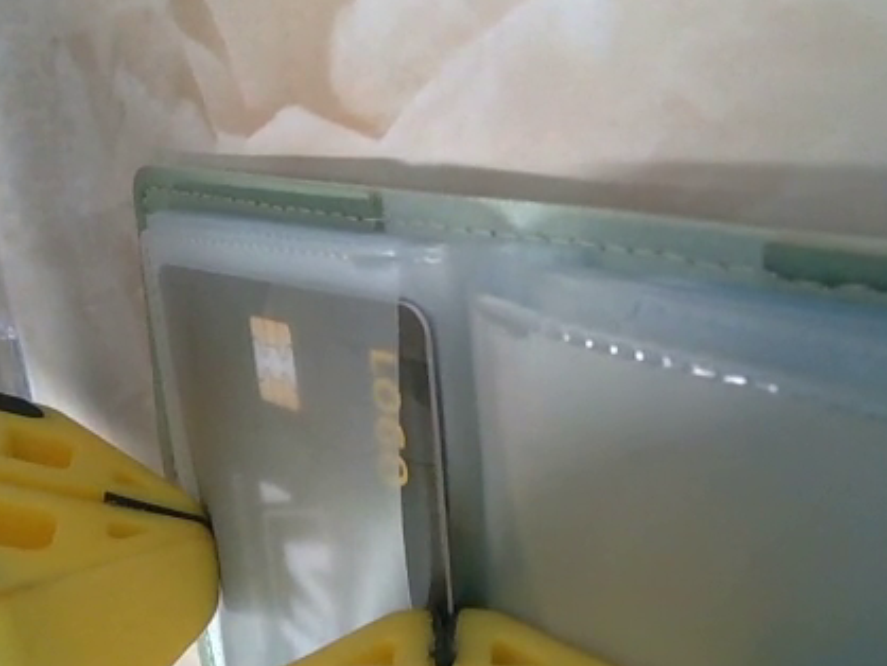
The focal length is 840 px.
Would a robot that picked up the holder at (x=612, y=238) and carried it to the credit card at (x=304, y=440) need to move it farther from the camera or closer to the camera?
Farther
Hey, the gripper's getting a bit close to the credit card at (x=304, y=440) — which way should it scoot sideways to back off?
Right
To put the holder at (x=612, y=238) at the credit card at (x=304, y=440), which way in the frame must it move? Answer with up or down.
Down
